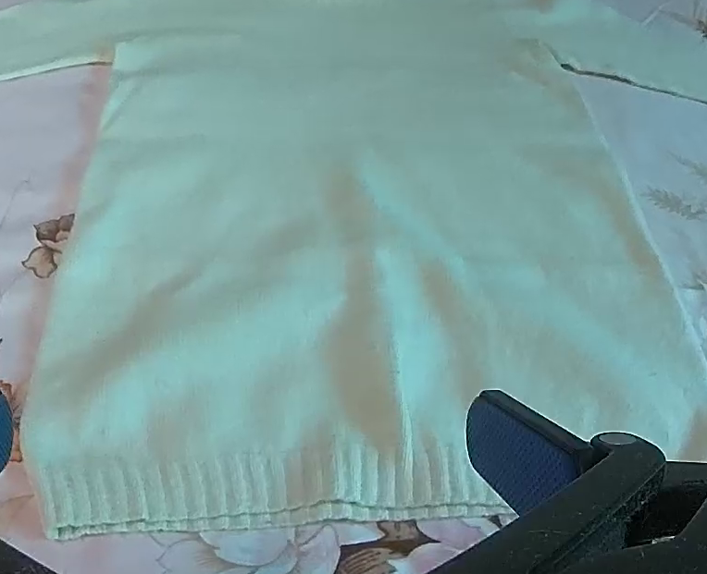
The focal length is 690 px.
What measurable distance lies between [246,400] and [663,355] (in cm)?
23.2

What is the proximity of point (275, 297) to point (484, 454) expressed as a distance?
23.9cm

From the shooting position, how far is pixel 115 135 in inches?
17.39

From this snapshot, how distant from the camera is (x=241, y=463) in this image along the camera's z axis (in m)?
0.305

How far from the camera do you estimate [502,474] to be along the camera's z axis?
131 mm

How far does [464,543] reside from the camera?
0.293 meters

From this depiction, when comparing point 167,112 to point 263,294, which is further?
point 167,112

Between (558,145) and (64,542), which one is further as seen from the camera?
(558,145)

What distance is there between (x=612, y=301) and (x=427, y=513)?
0.574ft

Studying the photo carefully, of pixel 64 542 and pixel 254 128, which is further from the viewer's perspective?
pixel 254 128

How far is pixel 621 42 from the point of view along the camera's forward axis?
609 mm

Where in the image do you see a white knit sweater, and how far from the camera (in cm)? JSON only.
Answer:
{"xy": [336, 220], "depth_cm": 40.7}

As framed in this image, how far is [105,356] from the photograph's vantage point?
33.0cm

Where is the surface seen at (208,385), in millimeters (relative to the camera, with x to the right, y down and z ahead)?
(-69, 48, 328)

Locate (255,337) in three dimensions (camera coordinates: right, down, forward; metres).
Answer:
(-0.049, 0.026, 0.349)

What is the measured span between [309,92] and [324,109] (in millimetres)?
24

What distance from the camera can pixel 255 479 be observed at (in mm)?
301

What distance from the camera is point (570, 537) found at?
0.079 meters
